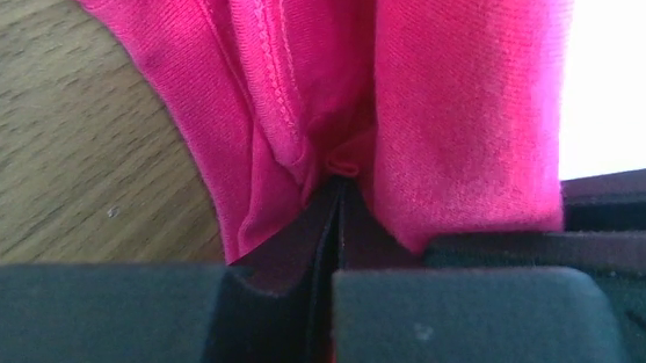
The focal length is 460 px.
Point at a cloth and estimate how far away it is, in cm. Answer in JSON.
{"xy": [350, 11], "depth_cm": 10.9}
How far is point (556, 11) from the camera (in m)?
0.062
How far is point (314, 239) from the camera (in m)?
0.092
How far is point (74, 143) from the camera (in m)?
0.078
